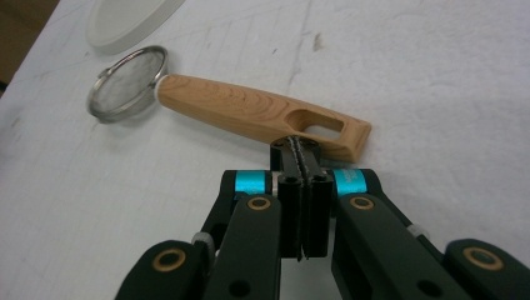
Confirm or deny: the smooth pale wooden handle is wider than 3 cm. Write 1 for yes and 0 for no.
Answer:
0
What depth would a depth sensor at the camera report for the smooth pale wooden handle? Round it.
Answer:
Depth: 10 cm.
